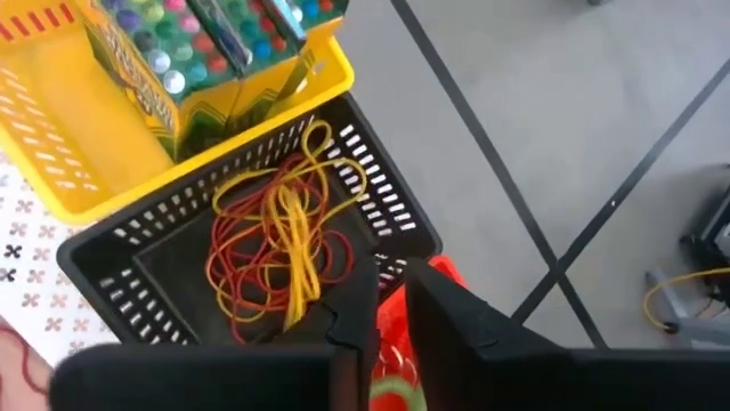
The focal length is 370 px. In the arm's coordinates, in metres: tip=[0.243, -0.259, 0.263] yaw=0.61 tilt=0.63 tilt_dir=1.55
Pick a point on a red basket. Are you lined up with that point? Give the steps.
Red basket: at (396, 360)
Going straight down, the gripper lands at: (299, 264)
Error right in the picture ~ 0.067 m
Error up in the picture ~ -0.063 m
Picture right, in the arm's axes = (cos(yaw), sin(yaw)) = (cos(0.61), sin(0.61)) = (0.820, 0.573)
Picture up, in the arm's axes = (-sin(yaw), cos(yaw)) = (-0.573, 0.820)
Move = error right * picture right + error up * picture up = 0.067 * (0.820, 0.573) + (-0.063) * (-0.573, 0.820) = (0.091, -0.013) m
Goal = tip + move = (0.243, -0.259) + (0.091, -0.013) = (0.334, -0.272) m
Distance to move = sqrt(0.091**2 + (-0.013)**2) = 0.092 m
Lined up (within 0.02 m)? 0.092 >= 0.02, so no
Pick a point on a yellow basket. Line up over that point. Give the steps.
Yellow basket: at (82, 147)
Going straight down, the gripper lands at: (299, 264)
Error right in the picture ~ -0.116 m
Error up in the picture ~ 0.061 m
Picture right, in the arm's axes = (cos(yaw), sin(yaw)) = (cos(0.61), sin(0.61)) = (0.820, 0.573)
Picture up, in the arm's axes = (-sin(yaw), cos(yaw)) = (-0.573, 0.820)
Move = error right * picture right + error up * picture up = -0.116 * (0.820, 0.573) + 0.061 * (-0.573, 0.820) = (-0.130, -0.016) m
Goal = tip + move = (0.243, -0.259) + (-0.130, -0.016) = (0.113, -0.275) m
Distance to move = sqrt((-0.130)**2 + (-0.016)**2) = 0.131 m
Lined up before moving (within 0.02 m)? 0.131 >= 0.02, so no
